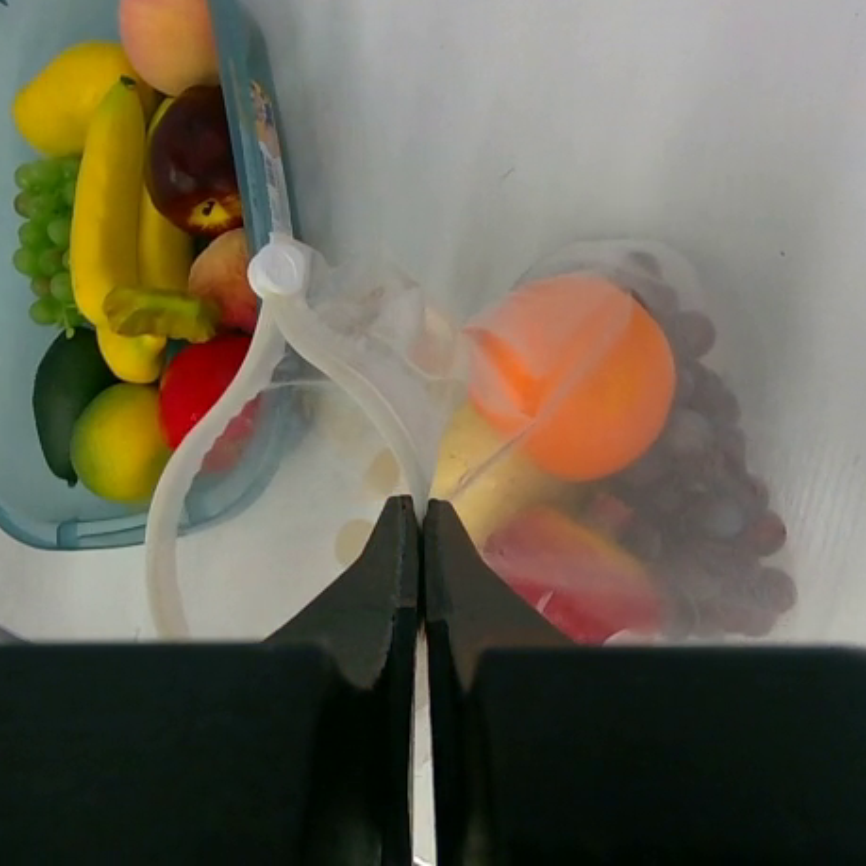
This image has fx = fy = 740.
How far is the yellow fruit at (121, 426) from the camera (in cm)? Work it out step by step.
Real size ~ 7.0 cm
Edge pixels: (121, 385), (121, 502)
Size in pixels = 502 - 385 = 117 px
Distance = focal length * real size / size in pixels = 740 * 7.0 / 117 = 44.3 cm
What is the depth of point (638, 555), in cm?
34.9
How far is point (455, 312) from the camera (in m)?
0.422
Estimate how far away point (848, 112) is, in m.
0.344
